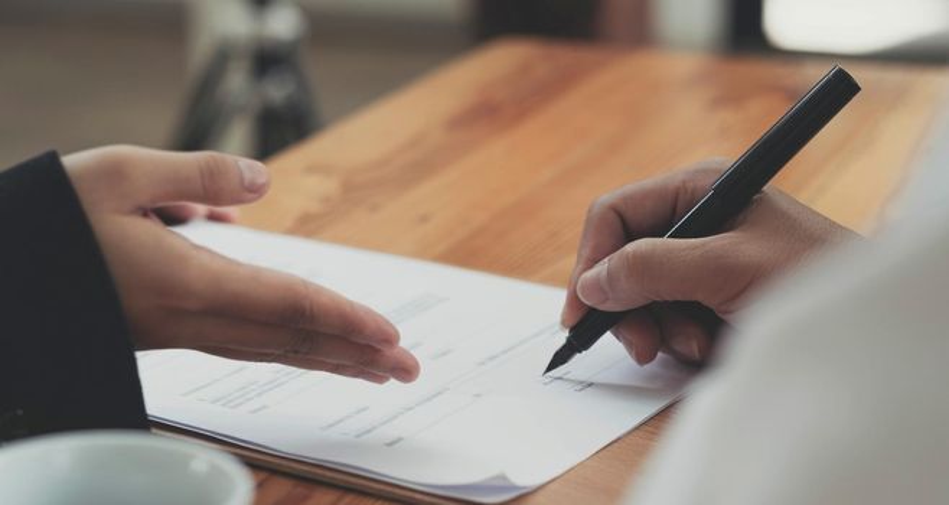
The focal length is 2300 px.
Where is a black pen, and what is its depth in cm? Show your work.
Position in the image: (734, 186)
Edge pixels: (544, 371), (850, 77)
Span in pixels = sqrt((850 - 544)^2 + (371 - 77)^2) = 424 px
True span: about 13.5 cm
Distance from the camera = focal length * true span / span in pixels = 2300 * 13.5 / 424 = 73.2 cm
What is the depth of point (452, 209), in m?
0.91
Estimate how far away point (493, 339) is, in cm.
75.8
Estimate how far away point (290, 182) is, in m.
0.94
